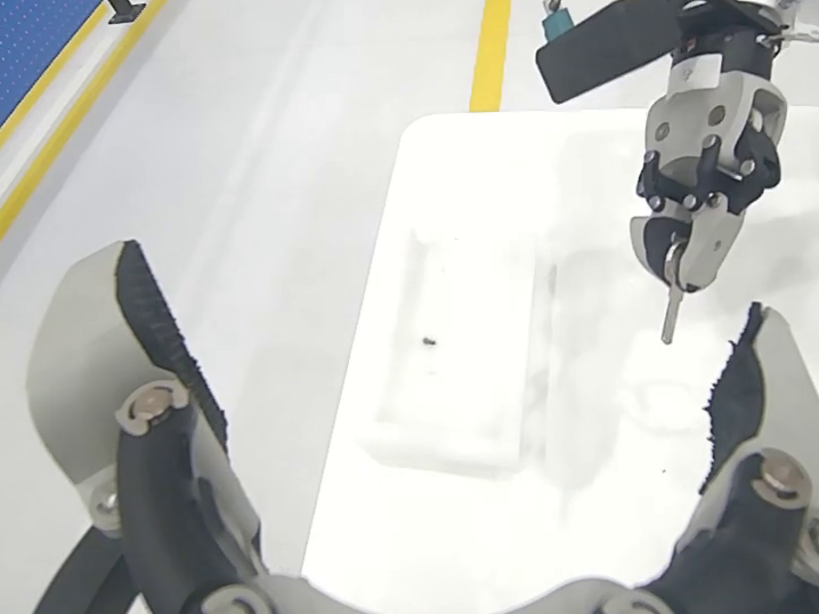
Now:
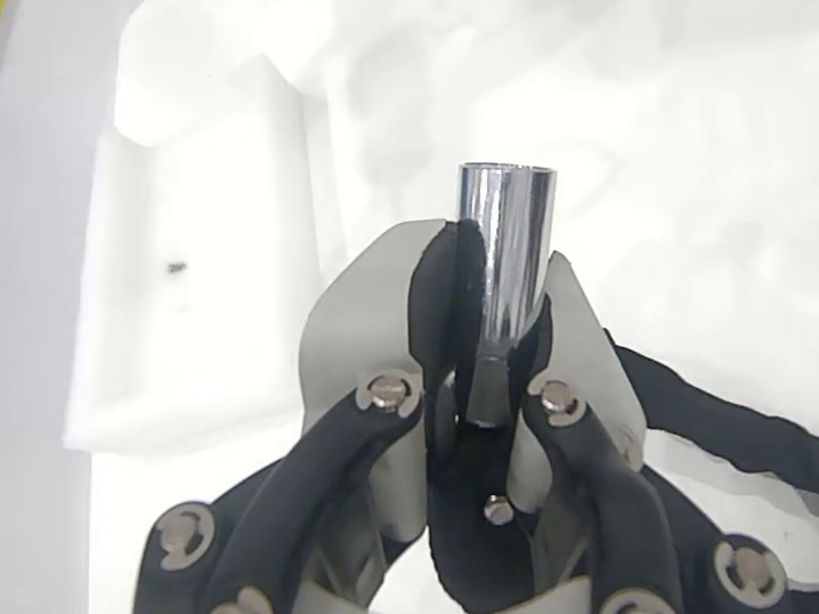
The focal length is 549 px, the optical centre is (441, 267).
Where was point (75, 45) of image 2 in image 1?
[255, 27]
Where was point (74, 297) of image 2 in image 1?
[183, 244]
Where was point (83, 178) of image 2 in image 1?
[225, 146]
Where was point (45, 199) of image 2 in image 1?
[183, 148]
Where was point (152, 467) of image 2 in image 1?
[380, 468]
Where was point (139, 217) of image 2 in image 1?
[409, 295]
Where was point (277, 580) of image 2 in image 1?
on the gripper
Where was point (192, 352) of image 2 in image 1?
[433, 406]
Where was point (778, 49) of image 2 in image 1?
out of view
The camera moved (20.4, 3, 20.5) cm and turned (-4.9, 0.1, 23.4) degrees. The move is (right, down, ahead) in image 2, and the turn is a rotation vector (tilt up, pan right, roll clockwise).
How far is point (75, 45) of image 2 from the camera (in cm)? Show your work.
Same point in image 1: (255, 27)
Lens distortion: too large to triangulate
Depth by eye ≈ 196.6 cm
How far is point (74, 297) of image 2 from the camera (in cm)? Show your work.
Same point in image 1: (183, 244)
Lens distortion: too large to triangulate
Depth by eye ≈ 141.0 cm
